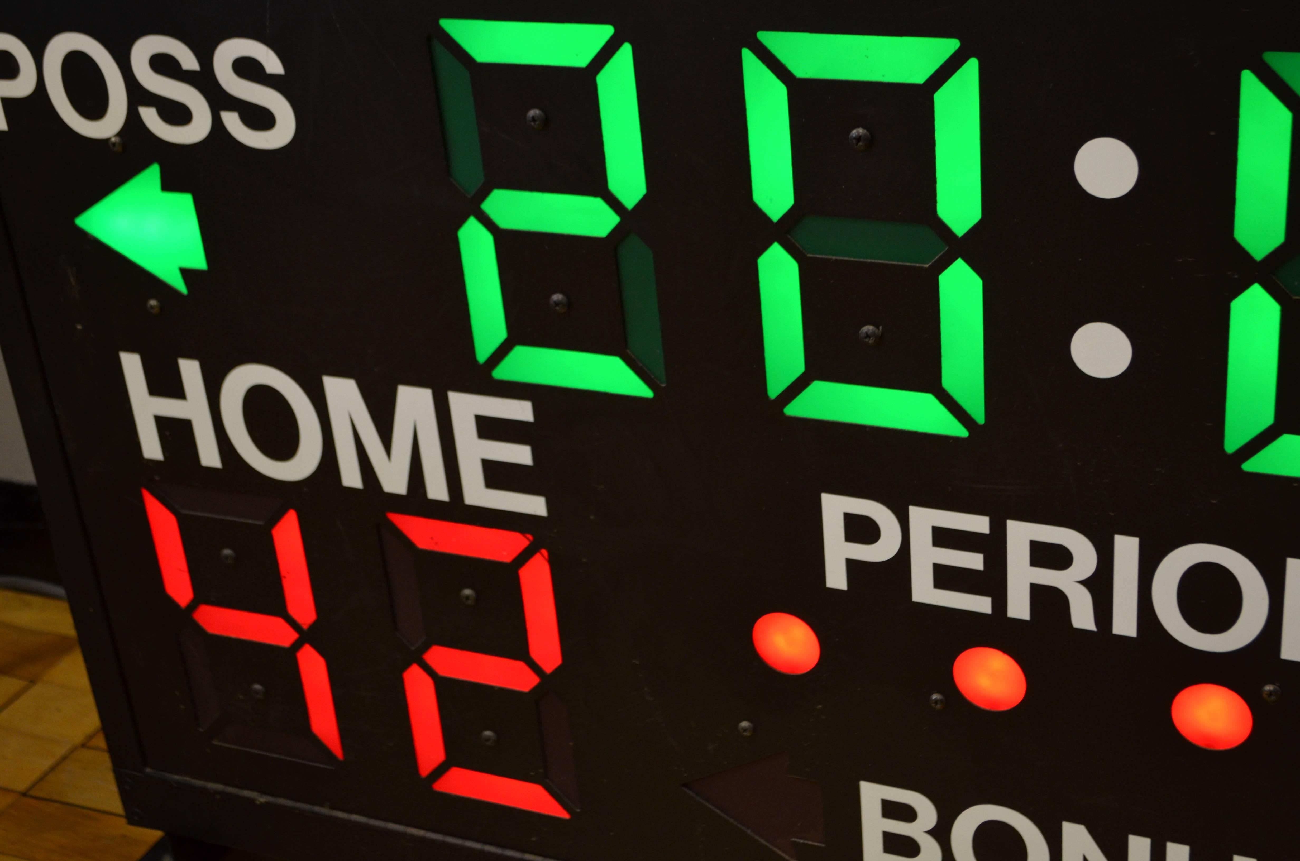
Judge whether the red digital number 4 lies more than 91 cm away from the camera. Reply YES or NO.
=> YES.
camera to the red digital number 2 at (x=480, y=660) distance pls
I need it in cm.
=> ~110.4 cm.
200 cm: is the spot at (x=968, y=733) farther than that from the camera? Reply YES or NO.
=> NO.
